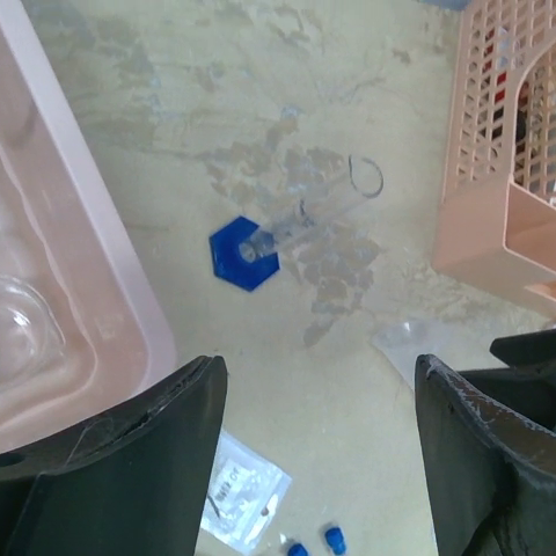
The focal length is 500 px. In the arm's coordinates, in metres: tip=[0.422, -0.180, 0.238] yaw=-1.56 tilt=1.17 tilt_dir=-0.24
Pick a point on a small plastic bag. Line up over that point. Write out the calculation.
Small plastic bag: pixel (249, 483)
Spot straight below the gripper: (162, 395)
Offset right in the picture ≈ 0.064 m
Offset up in the picture ≈ -0.058 m
Picture right, in the arm's axes = (cos(yaw), sin(yaw)) = (cos(-1.56), sin(-1.56)) = (0.011, -1.000)
Picture up, in the arm's axes = (-sin(yaw), cos(yaw)) = (1.000, 0.011)
Move = offset right × picture right + offset up × picture up = 0.064 × (0.011, -1.000) + (-0.058) × (1.000, 0.011) = (-0.057, -0.065) m
New position = tip + move = (0.422, -0.180) + (-0.057, -0.065) = (0.365, -0.245) m
Distance to move = √((-0.057)² + (-0.065)²) = 0.086 m
Lined up before the move (within 0.02 m)? 0.086 ≥ 0.02, so no
